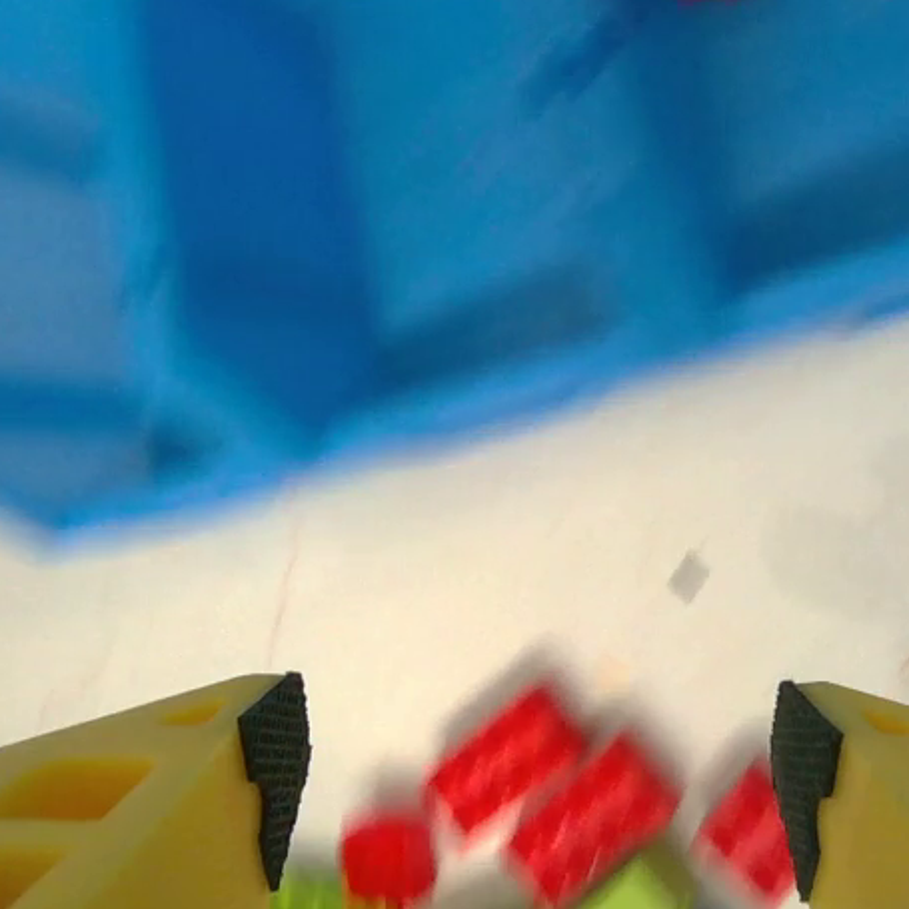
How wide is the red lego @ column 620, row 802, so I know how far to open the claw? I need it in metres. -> 0.030
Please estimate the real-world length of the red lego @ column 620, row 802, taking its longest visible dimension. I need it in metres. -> 0.063
